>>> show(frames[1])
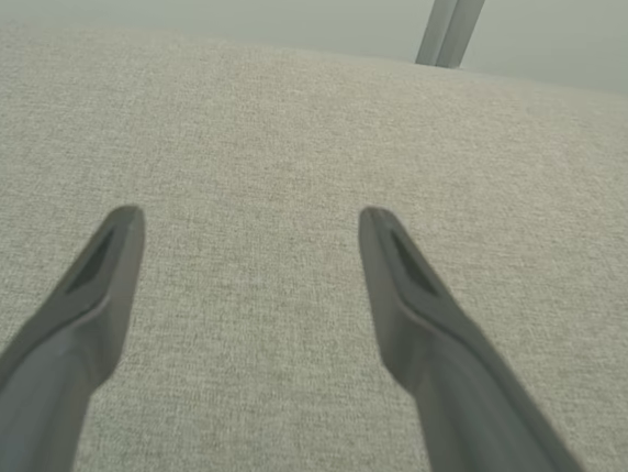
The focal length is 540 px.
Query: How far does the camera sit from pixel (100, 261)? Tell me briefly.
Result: About 87 millimetres.
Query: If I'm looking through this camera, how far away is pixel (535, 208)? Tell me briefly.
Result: Approximately 307 millimetres.
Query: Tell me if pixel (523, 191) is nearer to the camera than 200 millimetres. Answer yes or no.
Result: no
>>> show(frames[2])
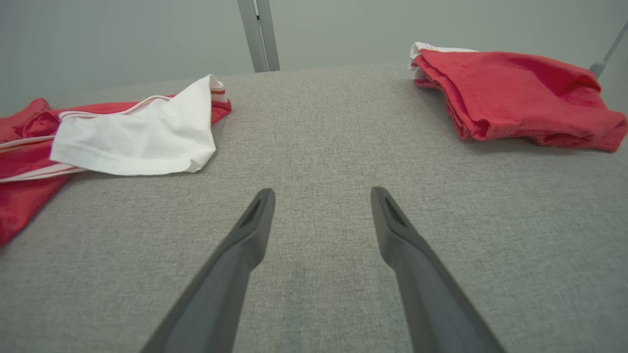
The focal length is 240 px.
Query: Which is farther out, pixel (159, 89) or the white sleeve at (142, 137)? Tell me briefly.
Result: I'd go with pixel (159, 89).
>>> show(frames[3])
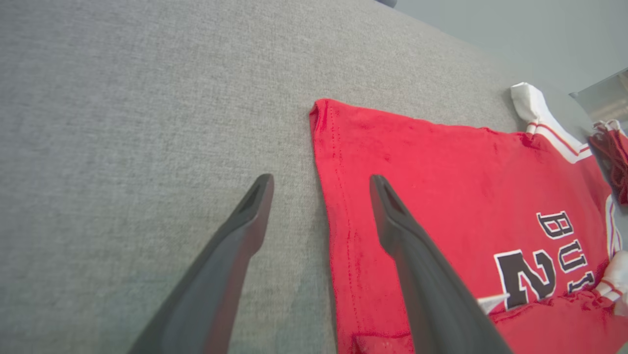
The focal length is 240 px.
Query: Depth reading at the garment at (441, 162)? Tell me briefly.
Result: 196 millimetres from the camera.
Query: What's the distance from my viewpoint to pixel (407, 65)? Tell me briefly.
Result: Pixel (407, 65) sits about 237 millimetres away.
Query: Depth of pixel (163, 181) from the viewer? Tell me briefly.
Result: The depth is 120 millimetres.
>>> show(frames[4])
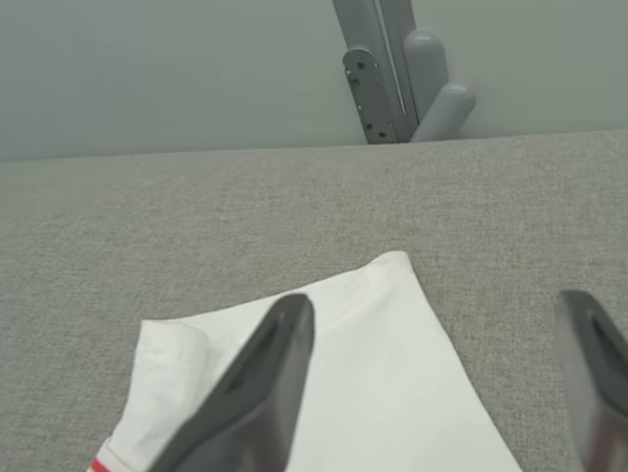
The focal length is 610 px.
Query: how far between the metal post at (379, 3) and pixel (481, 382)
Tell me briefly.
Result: Estimated: 456 millimetres.
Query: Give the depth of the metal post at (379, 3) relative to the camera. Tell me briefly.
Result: Roughly 583 millimetres from the viewpoint.
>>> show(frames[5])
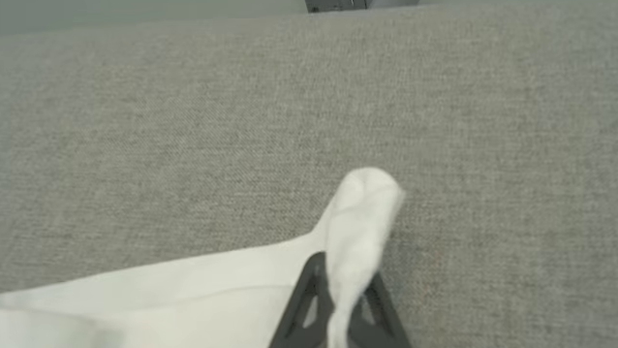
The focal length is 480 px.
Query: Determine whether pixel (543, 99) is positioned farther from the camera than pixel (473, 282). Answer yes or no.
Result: yes
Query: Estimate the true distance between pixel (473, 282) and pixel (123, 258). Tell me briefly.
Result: 96 millimetres or so.
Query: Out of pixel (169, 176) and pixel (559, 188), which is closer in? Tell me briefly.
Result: That's pixel (559, 188).
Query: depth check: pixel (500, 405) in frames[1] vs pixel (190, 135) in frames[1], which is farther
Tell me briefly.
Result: I think pixel (190, 135) in frames[1].
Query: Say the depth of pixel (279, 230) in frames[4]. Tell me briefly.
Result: About 308 millimetres.
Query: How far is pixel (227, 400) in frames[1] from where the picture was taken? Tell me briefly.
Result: I'd estimate 190 millimetres.
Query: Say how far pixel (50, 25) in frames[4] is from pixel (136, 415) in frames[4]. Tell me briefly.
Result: I'd say 579 millimetres.
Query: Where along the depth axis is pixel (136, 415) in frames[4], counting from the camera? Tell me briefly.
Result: It's roughly 226 millimetres from the lens.
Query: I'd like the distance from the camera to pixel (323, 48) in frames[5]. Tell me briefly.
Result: Somewhere near 182 millimetres.
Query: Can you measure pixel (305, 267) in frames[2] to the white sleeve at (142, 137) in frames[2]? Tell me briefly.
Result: 183 millimetres
